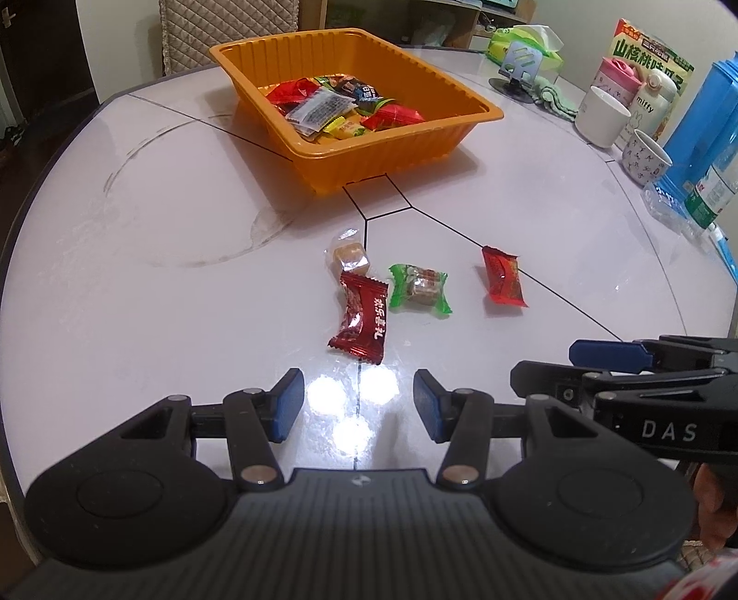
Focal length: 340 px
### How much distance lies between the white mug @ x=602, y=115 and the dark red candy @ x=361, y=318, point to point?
Looks like 52.1 centimetres.

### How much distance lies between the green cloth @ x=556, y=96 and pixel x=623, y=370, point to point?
Looks like 51.5 centimetres.

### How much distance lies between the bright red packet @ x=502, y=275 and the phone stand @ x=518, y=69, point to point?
Looks like 43.7 centimetres.

